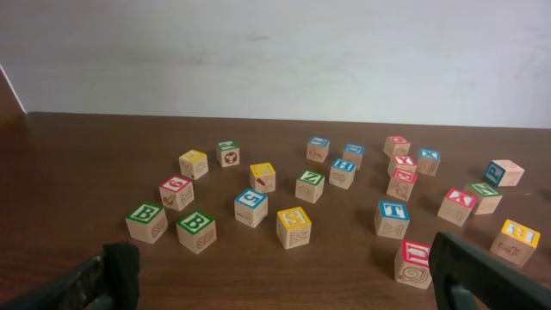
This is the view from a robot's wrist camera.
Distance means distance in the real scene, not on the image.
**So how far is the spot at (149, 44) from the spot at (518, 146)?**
0.755 m.

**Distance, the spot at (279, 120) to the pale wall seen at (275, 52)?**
0.143 m.

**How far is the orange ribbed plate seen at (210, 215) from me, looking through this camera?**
No orange ribbed plate in this image.

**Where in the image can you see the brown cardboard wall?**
Can't see any brown cardboard wall.

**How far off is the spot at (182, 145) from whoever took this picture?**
0.506 m.

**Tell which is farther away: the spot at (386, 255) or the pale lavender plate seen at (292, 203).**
No pale lavender plate in view.

